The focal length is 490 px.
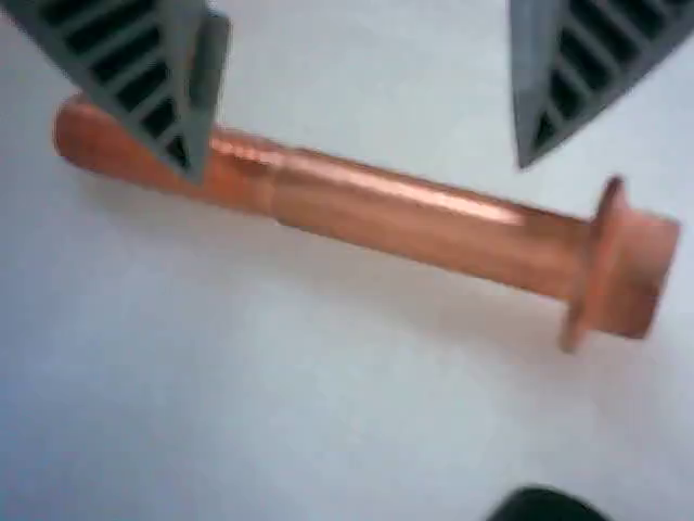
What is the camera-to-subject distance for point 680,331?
0.477ft

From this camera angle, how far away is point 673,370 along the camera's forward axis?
0.154 m

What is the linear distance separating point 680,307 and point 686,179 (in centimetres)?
4.0

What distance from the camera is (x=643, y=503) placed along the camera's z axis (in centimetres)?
18.2

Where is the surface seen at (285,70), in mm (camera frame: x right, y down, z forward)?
(-17, -53, 136)

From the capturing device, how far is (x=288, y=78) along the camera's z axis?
137 mm

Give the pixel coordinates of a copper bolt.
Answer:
(412, 224)

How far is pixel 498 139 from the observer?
5.13 inches

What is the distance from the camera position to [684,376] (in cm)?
15.4

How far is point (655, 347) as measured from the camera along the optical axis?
5.92 inches

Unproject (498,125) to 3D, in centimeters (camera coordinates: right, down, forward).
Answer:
(4.0, -3.5, 12.9)

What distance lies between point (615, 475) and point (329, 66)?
175mm

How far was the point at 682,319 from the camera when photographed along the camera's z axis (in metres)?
0.143
